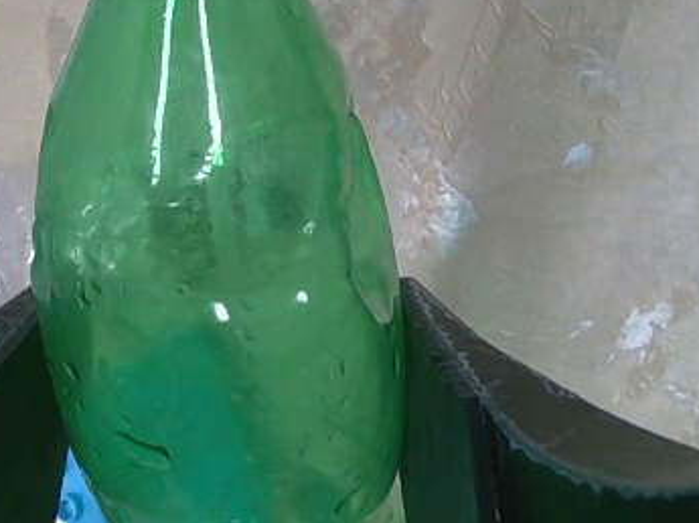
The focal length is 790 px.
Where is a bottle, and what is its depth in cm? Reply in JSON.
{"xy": [215, 282], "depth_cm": 9.8}
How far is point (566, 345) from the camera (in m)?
0.258
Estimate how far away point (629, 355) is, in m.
0.251
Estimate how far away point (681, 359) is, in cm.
24.6
